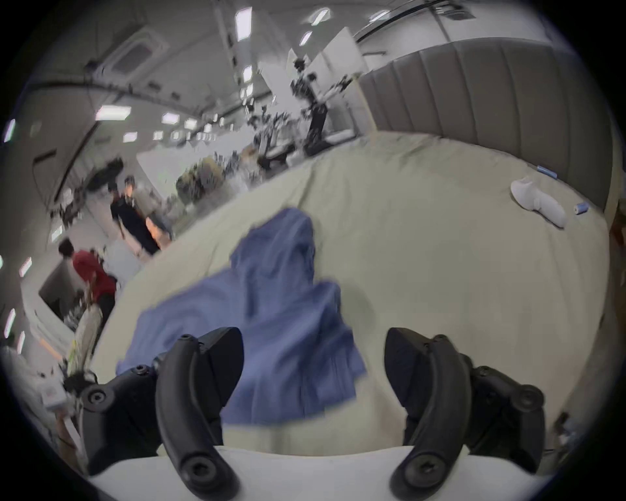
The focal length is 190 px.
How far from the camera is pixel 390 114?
2.257 ft

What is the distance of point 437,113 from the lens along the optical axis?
0.45m

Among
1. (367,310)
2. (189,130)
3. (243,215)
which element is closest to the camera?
(367,310)

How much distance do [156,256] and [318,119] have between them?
2.33 meters

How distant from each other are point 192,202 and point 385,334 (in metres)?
7.11

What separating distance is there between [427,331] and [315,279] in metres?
0.17

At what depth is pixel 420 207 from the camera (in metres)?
0.29

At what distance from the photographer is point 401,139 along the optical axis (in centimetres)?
62.4

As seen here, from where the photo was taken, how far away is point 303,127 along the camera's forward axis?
3538 mm

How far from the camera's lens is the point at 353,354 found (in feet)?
0.55

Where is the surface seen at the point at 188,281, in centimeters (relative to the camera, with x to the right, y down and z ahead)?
(-34.2, 8.4, 43.3)

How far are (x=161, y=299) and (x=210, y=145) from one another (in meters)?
7.09

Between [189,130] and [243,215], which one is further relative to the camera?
[189,130]

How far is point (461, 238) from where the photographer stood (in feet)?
0.69

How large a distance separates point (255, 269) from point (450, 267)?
11.43 inches

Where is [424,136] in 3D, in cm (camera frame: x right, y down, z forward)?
(43.8, -44.8, 54.8)

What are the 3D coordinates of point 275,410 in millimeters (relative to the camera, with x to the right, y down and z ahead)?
(-36, 152, 131)

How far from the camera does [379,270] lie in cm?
23.6

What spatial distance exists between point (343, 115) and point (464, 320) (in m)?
3.87

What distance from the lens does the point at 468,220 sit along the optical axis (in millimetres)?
223

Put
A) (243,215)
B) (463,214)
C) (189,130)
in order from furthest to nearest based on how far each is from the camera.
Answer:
1. (189,130)
2. (243,215)
3. (463,214)

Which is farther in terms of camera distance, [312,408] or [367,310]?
[367,310]

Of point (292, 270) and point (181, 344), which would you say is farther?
point (292, 270)
